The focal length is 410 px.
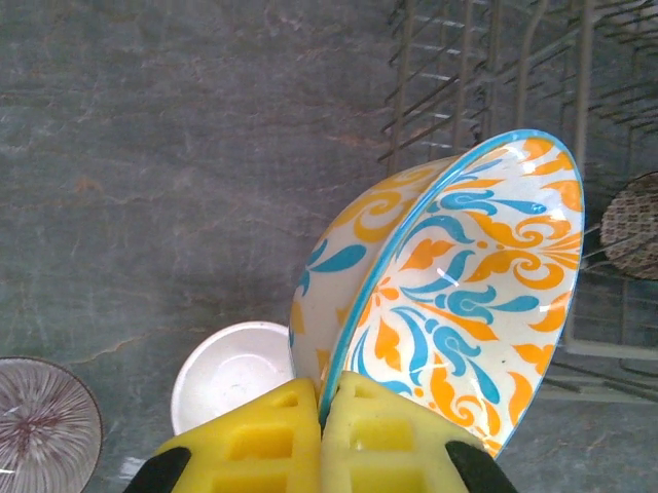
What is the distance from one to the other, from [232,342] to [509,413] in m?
0.225

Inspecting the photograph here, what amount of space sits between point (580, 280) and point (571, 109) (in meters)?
0.217

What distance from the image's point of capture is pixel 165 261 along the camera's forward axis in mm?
342

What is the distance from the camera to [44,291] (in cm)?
31.2

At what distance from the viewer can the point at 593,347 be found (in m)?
0.181

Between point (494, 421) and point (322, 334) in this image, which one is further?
point (494, 421)

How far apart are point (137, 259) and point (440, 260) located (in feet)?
0.872

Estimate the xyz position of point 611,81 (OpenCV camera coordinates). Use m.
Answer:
(0.385, -0.222, 0.537)

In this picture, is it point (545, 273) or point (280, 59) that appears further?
point (280, 59)

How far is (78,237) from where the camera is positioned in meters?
0.323

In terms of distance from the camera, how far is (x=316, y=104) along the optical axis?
397 mm

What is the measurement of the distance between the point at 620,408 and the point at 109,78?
66.6 cm

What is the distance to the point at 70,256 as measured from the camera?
0.320 m

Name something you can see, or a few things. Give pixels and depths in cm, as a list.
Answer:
- bowl [463, 298]: 16.6 cm

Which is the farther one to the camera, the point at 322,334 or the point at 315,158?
the point at 315,158

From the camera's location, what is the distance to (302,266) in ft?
1.250

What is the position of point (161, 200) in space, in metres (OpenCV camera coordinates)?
(-0.139, -0.040, 0.345)

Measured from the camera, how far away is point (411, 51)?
1.437ft
